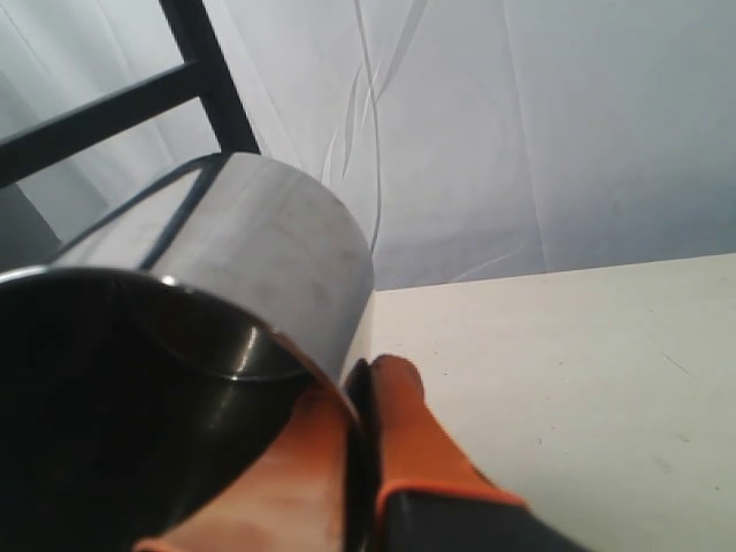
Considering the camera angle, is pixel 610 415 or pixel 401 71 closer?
pixel 610 415

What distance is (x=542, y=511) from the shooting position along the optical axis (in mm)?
357

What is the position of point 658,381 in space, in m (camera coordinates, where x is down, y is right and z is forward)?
(0.093, 0.212, 0.416)

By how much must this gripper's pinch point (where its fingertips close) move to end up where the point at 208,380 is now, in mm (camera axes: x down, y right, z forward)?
(4, -44, 38)

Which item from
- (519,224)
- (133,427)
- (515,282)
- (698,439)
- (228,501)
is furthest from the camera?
(519,224)

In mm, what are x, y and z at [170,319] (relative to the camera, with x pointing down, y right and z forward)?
(18, -53, 154)

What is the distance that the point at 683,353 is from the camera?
431 mm

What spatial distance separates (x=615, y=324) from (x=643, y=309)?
2.9cm

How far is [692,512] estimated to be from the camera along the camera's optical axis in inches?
13.11

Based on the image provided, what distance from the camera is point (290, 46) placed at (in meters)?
0.587

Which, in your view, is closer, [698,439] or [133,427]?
[133,427]

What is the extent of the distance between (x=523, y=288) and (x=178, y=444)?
44.5 centimetres

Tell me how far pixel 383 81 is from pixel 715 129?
1.045 ft

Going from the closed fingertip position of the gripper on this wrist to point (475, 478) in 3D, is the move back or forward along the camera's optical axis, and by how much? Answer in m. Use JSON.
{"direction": "back", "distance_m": 0.046}

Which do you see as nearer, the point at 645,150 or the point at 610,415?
the point at 610,415

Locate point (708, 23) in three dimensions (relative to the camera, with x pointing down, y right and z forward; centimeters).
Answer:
(-19.7, 29.4, 49.0)

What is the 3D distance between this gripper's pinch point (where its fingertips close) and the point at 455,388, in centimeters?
35.5

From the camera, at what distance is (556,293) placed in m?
0.524

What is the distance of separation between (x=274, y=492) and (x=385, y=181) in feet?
1.927

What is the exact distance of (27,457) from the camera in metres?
0.122

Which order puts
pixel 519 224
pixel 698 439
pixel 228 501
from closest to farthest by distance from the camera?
1. pixel 228 501
2. pixel 698 439
3. pixel 519 224

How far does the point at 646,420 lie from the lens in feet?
1.286

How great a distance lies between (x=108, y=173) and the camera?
74.7 centimetres

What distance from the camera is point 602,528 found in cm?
33.9

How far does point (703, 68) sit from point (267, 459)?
0.567 meters

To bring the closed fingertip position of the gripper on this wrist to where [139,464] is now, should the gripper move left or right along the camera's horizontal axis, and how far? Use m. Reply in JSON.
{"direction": "left", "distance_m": 0.054}

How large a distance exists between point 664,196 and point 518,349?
245 millimetres
